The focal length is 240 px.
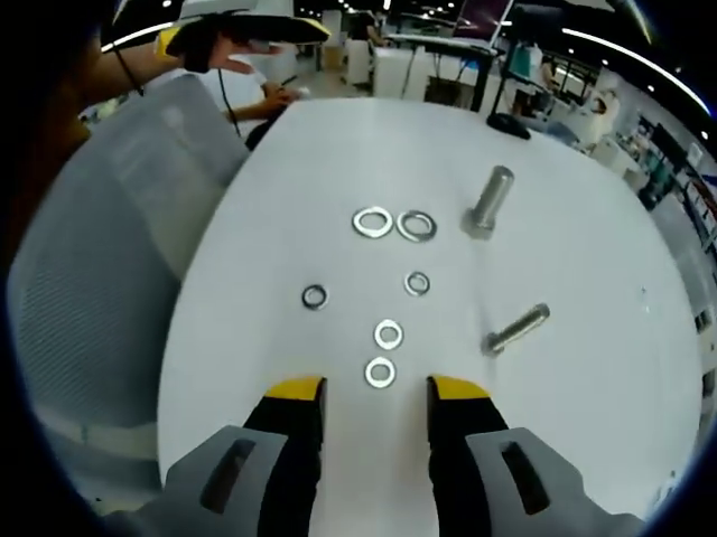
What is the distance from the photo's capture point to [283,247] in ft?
0.595

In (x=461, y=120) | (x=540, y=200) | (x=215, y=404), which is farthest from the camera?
(x=461, y=120)

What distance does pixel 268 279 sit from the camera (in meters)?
0.166

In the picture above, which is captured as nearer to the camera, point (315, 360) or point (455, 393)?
point (455, 393)

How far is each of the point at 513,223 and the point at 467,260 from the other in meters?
0.086

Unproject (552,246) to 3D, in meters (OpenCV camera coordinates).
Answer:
(0.198, -0.028, 0.194)

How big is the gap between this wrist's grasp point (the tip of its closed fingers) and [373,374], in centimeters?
0.7

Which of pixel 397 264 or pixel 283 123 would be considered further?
pixel 283 123

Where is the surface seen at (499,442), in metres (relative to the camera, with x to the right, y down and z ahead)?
(0.042, 0.054, 0.052)

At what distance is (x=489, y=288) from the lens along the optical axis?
16.5 cm

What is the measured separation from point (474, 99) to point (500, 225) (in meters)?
0.679

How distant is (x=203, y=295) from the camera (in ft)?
0.511

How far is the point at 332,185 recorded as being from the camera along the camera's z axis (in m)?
0.226

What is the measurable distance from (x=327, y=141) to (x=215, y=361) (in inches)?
11.35

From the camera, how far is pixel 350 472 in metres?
0.099

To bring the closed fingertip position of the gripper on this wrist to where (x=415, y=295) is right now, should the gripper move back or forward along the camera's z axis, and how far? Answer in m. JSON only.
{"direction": "forward", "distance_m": 0.036}

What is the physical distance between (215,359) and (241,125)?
87.7 cm

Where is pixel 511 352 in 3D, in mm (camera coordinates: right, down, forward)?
(101, 56, 137)

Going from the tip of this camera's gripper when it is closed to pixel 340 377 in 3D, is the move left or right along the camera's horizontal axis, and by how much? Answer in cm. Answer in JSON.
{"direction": "left", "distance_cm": 2.0}

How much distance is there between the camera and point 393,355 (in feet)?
0.456

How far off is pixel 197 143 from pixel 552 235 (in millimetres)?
434

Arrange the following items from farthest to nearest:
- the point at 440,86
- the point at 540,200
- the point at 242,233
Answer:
the point at 440,86 > the point at 540,200 > the point at 242,233

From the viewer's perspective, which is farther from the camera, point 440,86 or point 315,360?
point 440,86

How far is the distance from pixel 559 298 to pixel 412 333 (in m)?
0.146

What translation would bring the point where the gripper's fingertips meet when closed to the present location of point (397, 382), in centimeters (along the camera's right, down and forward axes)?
(1.4, 0.3, 0.4)

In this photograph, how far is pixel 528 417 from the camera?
0.365 feet

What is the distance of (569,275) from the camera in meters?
0.175
